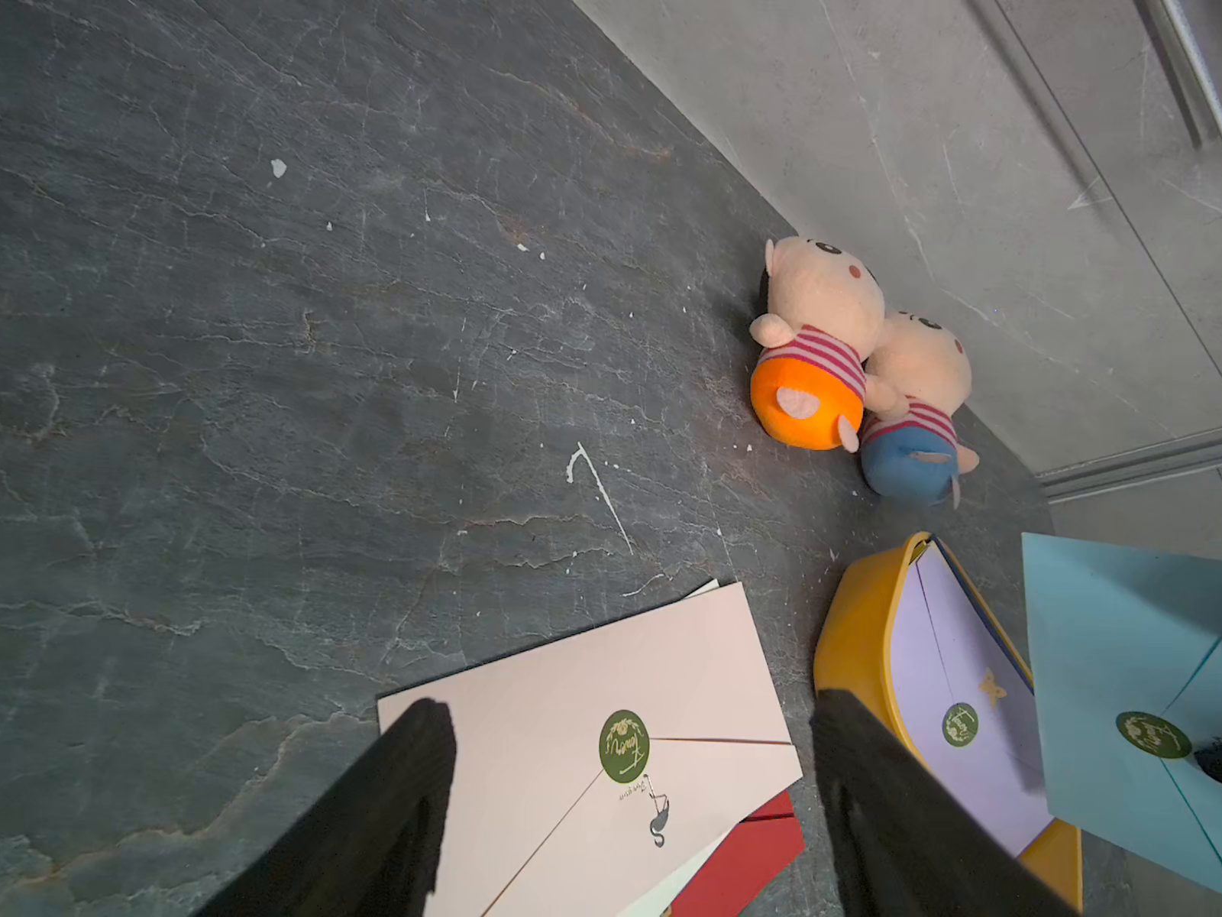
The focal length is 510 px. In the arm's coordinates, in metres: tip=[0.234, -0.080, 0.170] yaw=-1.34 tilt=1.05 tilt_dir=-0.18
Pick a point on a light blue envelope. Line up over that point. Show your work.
Light blue envelope: pixel (1107, 636)
Where the gripper would land: (406, 716)
Gap right in the picture ≈ 0.342 m
Gap up in the picture ≈ 0.038 m
Picture right, in the arm's axes = (cos(yaw), sin(yaw)) = (cos(-1.34), sin(-1.34)) = (0.229, -0.973)
Picture up, in the arm's axes = (-sin(yaw), cos(yaw)) = (0.973, 0.229)
Move = gap right × picture right + gap up × picture up = 0.342 × (0.229, -0.973) + 0.038 × (0.973, 0.229) = (0.115, -0.324) m
Target = tip + move = (0.234, -0.080) + (0.115, -0.324) = (0.349, -0.404) m
Length of the move = √(0.115² + (-0.324)²) = 0.344 m
Lined up to begin with (within 0.02 m)? 0.344 ≥ 0.02, so no
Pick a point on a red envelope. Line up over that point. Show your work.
Red envelope: pixel (755, 846)
Where the gripper would land: (406, 716)
Gap right in the picture ≈ 0.200 m
Gap up in the picture ≈ -0.063 m
Picture right, in the arm's axes = (cos(yaw), sin(yaw)) = (cos(-1.34), sin(-1.34)) = (0.229, -0.973)
Picture up, in the arm's axes = (-sin(yaw), cos(yaw)) = (0.973, 0.229)
Move = gap right × picture right + gap up × picture up = 0.200 × (0.229, -0.973) + (-0.063) × (0.973, 0.229) = (-0.015, -0.209) m
Target = tip + move = (0.234, -0.080) + (-0.015, -0.209) = (0.219, -0.289) m
Length of the move = √((-0.015)² + (-0.209)²) = 0.210 m
Lined up to begin with (within 0.02 m)? 0.210 ≥ 0.02, so no
